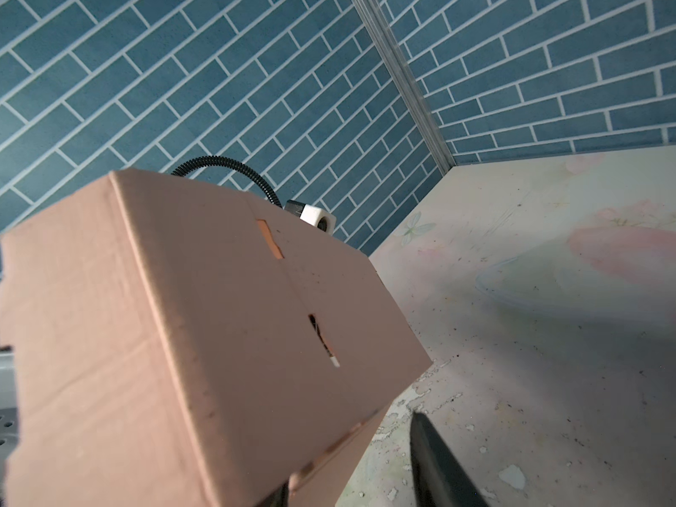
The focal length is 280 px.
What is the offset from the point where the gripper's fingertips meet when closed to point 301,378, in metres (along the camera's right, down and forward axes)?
(-0.013, -0.019, -0.007)

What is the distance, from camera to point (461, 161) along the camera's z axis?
79.2 centimetres

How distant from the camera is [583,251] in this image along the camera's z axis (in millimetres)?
360

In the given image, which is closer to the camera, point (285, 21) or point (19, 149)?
point (19, 149)

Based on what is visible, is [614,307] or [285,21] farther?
[285,21]

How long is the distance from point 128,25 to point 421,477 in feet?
2.418

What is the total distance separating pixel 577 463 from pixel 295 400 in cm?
29.2

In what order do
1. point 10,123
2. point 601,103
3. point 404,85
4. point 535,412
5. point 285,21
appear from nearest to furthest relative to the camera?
point 535,412 < point 601,103 < point 10,123 < point 285,21 < point 404,85

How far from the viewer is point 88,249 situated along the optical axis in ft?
0.252

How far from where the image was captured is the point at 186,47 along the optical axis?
0.566 metres

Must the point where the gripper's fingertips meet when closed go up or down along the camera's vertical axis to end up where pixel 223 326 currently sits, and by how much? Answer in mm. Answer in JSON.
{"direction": "up", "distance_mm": 36}

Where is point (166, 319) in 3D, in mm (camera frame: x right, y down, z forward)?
(-38, 14, 65)

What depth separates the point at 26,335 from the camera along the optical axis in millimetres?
72

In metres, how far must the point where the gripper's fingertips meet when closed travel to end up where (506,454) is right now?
0.267

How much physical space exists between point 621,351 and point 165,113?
75.7 cm

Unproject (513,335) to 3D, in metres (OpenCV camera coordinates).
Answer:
(0.216, 0.094, 0.343)

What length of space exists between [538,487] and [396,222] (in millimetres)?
632

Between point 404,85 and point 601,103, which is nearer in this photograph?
point 601,103

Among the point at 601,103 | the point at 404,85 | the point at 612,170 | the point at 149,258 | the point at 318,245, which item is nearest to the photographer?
the point at 149,258

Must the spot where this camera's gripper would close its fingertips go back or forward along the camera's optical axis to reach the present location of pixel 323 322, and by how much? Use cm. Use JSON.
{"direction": "forward", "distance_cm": 2.4}

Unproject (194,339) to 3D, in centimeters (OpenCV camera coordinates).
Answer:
(-3.2, 1.8, 6.6)

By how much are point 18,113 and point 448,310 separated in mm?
759

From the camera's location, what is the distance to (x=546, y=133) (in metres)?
0.551

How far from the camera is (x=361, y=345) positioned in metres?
0.131

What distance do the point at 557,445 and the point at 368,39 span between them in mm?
782

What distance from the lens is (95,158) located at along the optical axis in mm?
544

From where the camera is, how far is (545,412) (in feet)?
0.879
